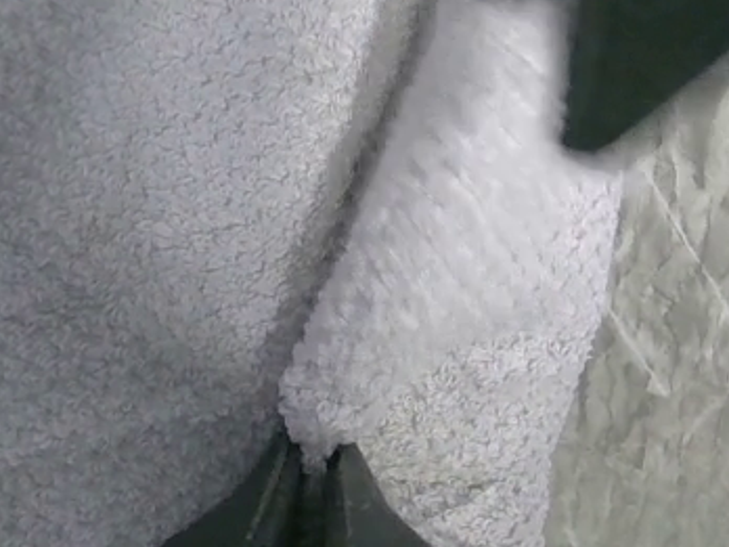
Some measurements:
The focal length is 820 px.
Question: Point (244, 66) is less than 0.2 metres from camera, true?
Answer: Yes.

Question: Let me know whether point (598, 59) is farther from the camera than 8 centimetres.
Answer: Yes.

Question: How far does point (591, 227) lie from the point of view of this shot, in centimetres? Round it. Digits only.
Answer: 16

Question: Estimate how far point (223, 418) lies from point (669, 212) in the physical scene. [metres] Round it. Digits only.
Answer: 0.12

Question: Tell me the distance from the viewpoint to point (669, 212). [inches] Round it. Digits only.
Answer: 8

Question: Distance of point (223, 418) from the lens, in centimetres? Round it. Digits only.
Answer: 14

